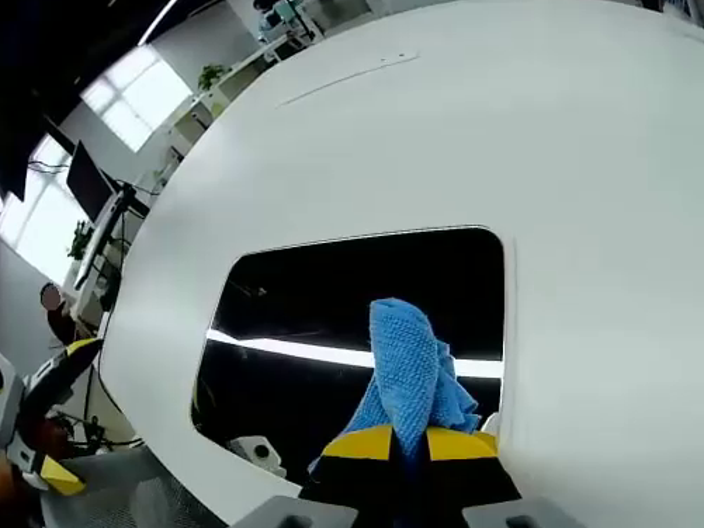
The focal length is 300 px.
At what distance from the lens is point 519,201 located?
16.3 cm

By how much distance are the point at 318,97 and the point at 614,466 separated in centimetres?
55.6

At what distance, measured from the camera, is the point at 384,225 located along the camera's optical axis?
0.205 meters

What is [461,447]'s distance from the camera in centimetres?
7.5

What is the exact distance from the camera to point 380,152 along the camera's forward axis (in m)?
0.259

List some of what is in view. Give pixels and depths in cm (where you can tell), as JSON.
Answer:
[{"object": "blue cleaning cloth", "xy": [412, 370], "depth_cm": 10.3}, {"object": "dark mirror", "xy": [349, 316]}]

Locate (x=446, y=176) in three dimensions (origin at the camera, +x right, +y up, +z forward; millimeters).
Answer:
(67, 66, 203)

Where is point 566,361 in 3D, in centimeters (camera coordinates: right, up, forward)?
(10.0, -4.4, 10.5)

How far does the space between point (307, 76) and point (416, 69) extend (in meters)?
0.353

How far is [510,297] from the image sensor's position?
0.132m

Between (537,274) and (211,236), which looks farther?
(211,236)

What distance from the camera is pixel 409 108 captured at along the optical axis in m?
0.284

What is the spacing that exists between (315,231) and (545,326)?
18.1 cm

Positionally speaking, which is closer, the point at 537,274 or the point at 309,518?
the point at 309,518

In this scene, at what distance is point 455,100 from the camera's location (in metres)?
0.257

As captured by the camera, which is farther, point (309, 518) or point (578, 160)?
point (578, 160)

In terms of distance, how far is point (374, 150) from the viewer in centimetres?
26.4

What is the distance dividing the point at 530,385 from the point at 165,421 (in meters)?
0.316
